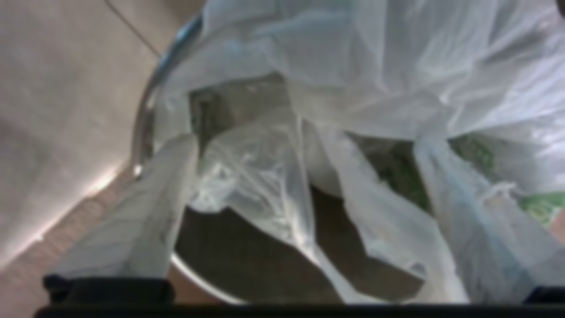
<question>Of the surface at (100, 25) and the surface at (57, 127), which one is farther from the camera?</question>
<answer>surface at (57, 127)</answer>
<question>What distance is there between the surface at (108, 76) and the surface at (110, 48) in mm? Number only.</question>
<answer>36</answer>
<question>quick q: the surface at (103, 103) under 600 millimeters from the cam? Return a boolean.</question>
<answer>True</answer>
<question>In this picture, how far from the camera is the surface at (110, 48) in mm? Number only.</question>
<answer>360</answer>
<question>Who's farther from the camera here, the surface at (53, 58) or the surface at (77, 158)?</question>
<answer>surface at (77, 158)</answer>
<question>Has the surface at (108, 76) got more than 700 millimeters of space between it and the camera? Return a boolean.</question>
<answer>False</answer>
